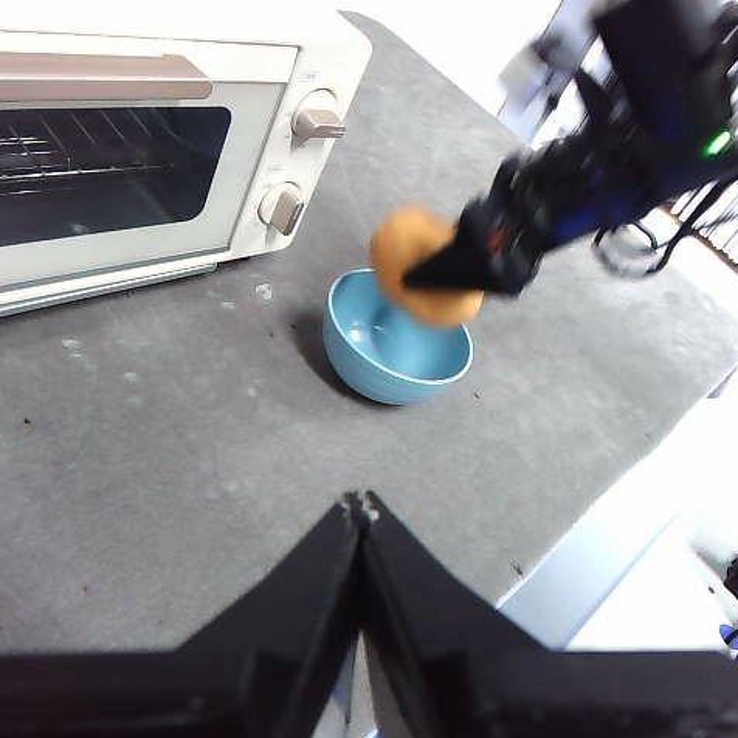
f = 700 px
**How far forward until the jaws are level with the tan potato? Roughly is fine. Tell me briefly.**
Around 15 inches forward.

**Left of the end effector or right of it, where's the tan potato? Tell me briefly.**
My answer: right.

